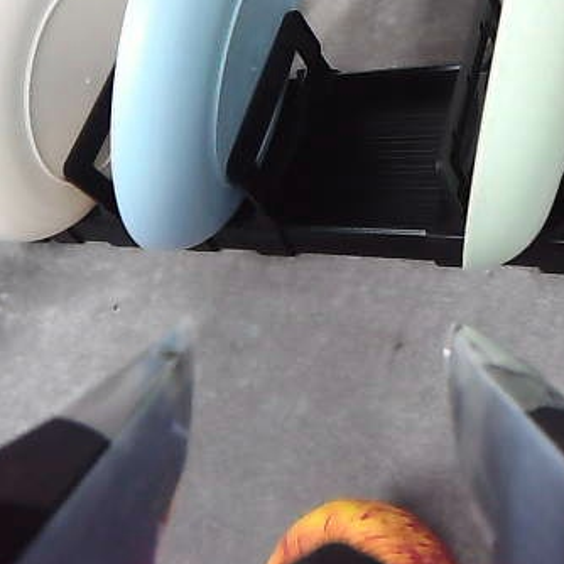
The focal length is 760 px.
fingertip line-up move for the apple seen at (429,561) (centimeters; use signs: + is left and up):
(-3.6, -13.8)
